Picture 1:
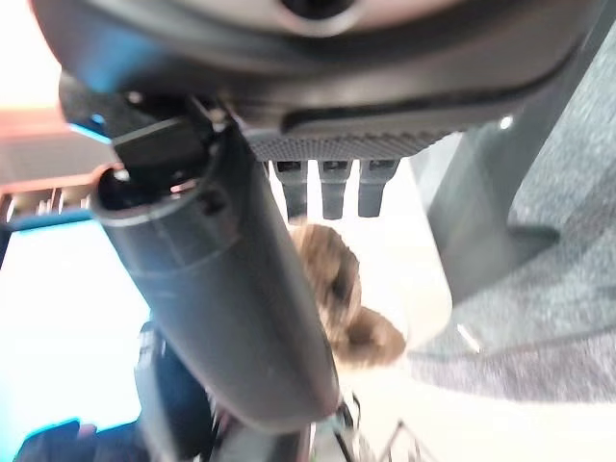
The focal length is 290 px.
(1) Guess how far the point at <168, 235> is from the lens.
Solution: Approx. 4.9 cm.
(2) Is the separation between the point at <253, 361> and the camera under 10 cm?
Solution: Yes.
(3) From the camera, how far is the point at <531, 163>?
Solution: Approx. 21.0 cm.
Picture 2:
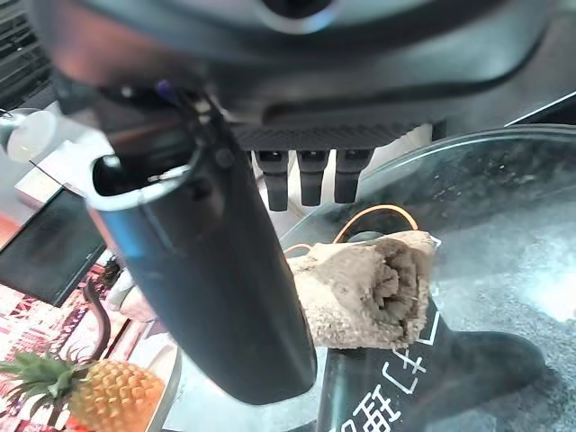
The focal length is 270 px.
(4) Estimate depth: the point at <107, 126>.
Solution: Approx. 5.1 cm.
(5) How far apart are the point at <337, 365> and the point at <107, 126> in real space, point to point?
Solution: Approx. 20.2 cm.
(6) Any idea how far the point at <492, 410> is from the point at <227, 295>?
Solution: Approx. 13.3 cm.
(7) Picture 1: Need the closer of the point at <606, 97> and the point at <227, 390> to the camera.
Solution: The point at <227, 390>.
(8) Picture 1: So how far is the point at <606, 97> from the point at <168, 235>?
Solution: Approx. 24.4 cm.
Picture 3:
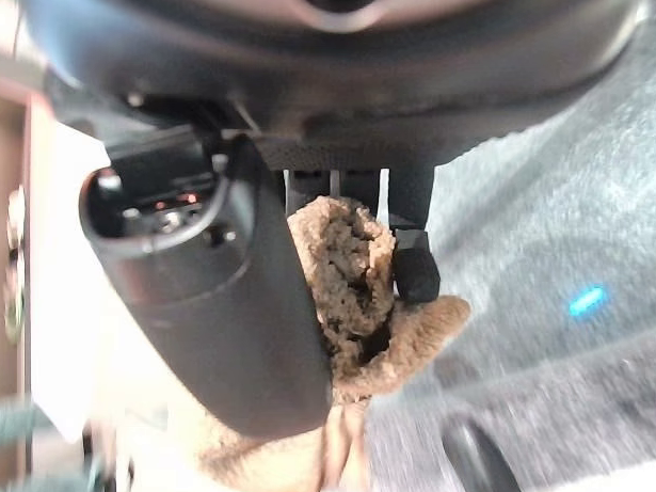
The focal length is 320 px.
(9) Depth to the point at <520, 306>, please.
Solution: Approx. 40.2 cm.
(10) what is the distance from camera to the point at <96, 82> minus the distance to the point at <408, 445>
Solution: Approx. -43.4 cm.
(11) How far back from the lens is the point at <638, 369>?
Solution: Approx. 31.9 cm.
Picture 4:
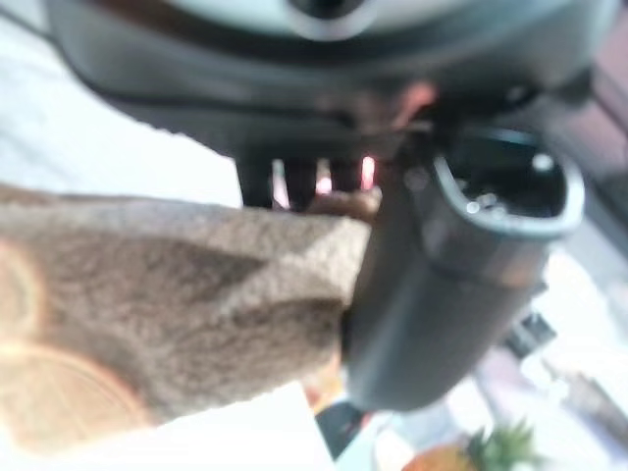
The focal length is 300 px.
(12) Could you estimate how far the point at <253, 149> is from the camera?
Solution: Approx. 7.3 cm.
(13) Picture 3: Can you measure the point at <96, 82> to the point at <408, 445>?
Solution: Approx. 56.8 cm.
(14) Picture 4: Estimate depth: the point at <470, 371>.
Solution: Approx. 6.8 cm.
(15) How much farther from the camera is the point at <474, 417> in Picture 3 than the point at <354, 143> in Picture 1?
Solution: 34.6 cm.
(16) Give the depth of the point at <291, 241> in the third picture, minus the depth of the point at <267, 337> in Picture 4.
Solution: -2.2 cm.
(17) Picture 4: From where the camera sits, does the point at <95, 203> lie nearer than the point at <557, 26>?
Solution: No.
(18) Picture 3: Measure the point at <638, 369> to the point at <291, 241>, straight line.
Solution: Approx. 43.5 cm.
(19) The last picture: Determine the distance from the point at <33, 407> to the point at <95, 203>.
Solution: Approx. 5.8 cm.
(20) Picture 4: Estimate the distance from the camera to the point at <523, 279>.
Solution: Approx. 4.9 cm.
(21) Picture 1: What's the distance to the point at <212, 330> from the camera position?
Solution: Approx. 6.1 cm.
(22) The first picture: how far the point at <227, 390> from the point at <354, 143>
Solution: Approx. 7.3 cm.
